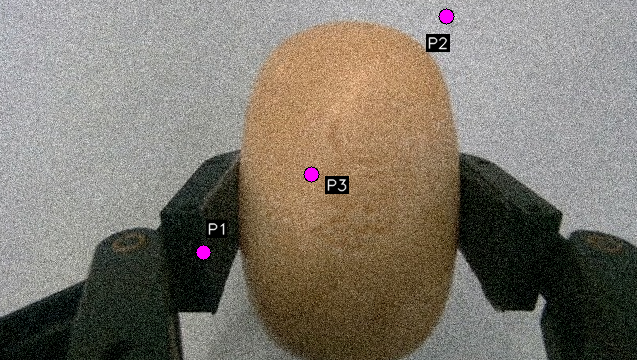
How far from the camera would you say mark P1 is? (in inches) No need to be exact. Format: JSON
{"value_in": 3}

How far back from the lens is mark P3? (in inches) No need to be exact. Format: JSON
{"value_in": 3}

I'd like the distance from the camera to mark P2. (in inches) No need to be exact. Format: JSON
{"value_in": 6}

